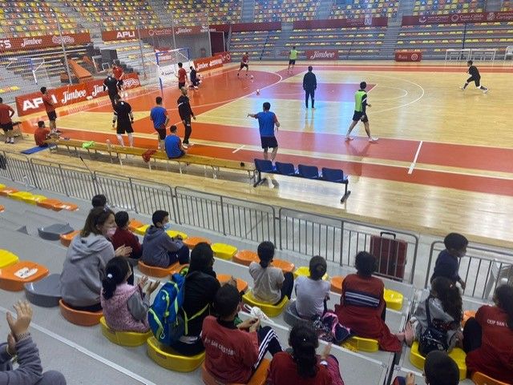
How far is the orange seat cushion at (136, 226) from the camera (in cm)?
686.3
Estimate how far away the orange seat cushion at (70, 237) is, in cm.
612.5
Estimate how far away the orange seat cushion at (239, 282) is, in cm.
478.9
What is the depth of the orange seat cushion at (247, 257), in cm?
577.3
